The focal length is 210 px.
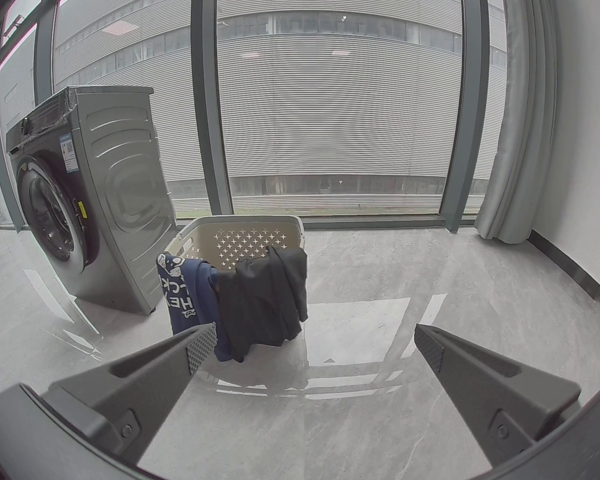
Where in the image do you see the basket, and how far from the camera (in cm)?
[239,237], 74.5 cm

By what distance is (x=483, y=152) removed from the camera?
1.035 m

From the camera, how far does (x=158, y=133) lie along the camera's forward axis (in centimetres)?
106.6

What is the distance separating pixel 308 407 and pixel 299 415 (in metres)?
0.031

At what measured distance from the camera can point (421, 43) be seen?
2.568ft

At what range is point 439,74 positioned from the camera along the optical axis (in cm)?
87.0

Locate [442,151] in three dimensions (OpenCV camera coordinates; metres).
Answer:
(0.901, -0.546, 1.118)

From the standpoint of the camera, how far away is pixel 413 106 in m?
0.990

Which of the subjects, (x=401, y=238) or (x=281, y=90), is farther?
(x=401, y=238)

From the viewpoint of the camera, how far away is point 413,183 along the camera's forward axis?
1243 millimetres

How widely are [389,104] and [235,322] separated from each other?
1.262 meters

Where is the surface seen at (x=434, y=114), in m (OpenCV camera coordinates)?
(0.799, -0.734, 1.001)

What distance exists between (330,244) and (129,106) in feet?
3.663

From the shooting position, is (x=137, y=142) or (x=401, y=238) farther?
(x=401, y=238)

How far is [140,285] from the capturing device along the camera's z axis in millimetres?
707

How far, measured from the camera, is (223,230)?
733mm

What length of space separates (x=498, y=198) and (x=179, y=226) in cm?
201.0

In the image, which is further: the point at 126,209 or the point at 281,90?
the point at 281,90
